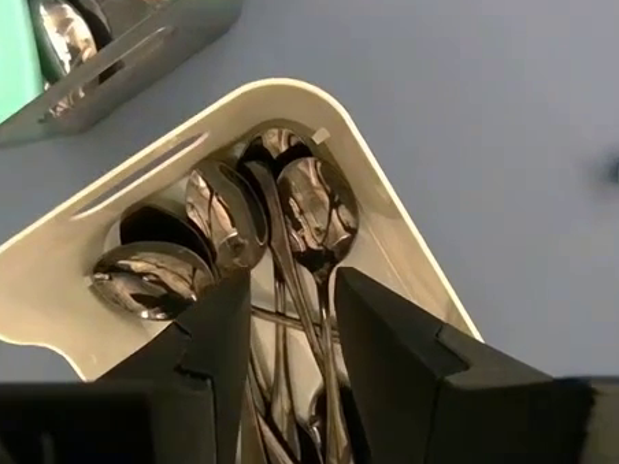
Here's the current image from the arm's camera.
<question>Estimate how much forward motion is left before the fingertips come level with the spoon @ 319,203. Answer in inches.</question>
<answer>3.0 inches</answer>
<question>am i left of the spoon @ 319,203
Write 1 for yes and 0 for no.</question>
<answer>1</answer>
